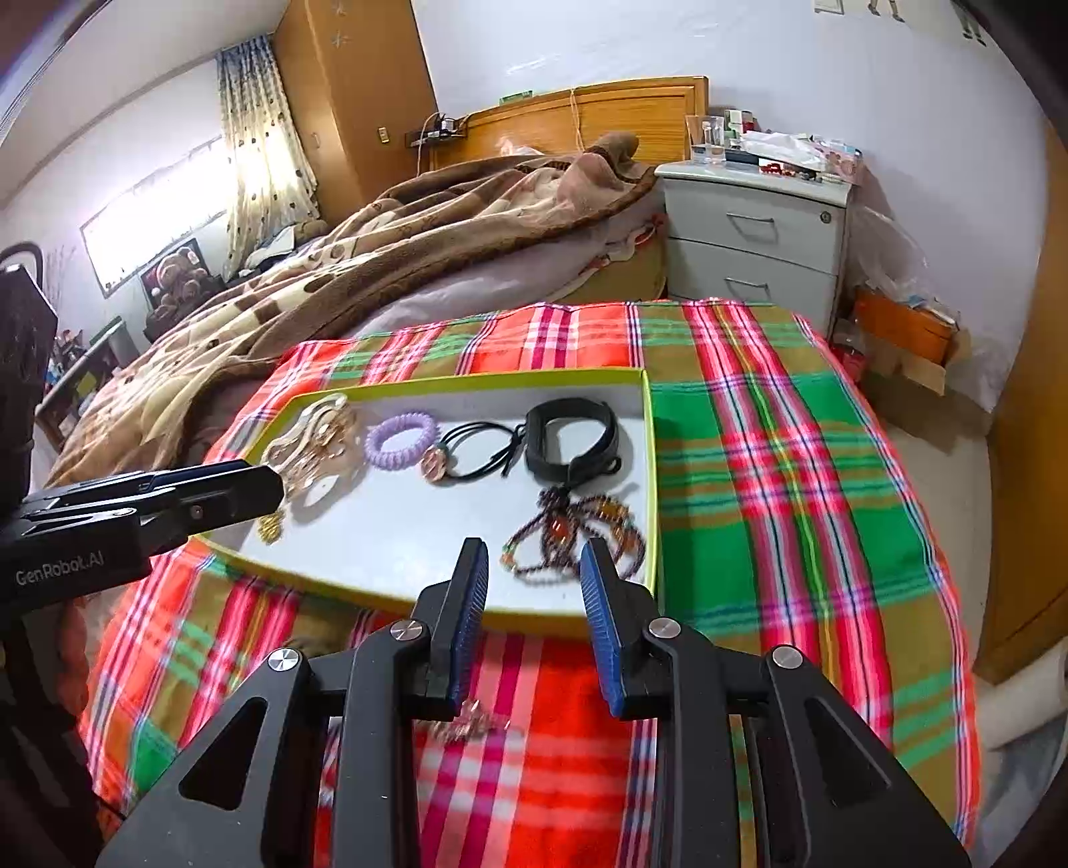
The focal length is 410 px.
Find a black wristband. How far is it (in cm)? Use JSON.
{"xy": [595, 462], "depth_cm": 20.8}
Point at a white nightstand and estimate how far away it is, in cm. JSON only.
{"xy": [751, 236], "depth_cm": 64.1}
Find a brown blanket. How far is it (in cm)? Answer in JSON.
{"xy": [187, 384], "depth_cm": 59.3}
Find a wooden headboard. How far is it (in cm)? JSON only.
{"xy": [647, 107], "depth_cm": 87.6}
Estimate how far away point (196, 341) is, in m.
0.891
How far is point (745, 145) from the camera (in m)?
0.657
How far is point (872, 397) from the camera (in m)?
0.774
